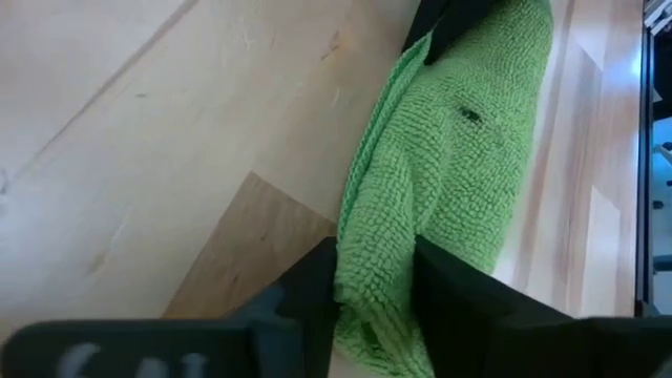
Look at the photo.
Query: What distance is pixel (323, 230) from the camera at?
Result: 12 cm
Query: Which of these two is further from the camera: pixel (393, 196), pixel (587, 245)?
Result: pixel (587, 245)
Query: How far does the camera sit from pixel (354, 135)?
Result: 13 cm
